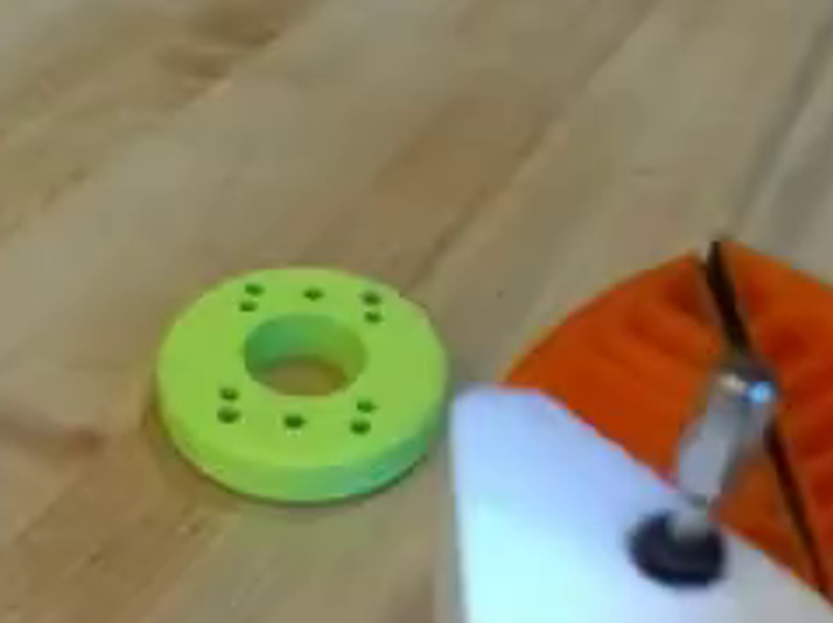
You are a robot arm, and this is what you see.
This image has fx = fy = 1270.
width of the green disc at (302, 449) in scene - 8.4 centimetres
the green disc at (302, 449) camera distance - 36.0 centimetres
